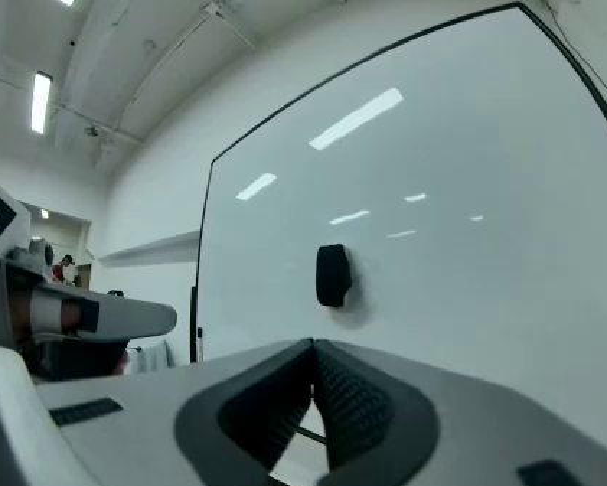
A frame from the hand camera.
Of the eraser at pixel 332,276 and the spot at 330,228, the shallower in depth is the eraser at pixel 332,276.
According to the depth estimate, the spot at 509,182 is 236 mm from the camera.
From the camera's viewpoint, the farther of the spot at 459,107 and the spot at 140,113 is the spot at 140,113.
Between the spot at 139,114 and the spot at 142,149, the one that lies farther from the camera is the spot at 142,149.
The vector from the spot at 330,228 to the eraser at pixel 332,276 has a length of 110 mm.
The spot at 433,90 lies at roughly 326 mm from the camera.
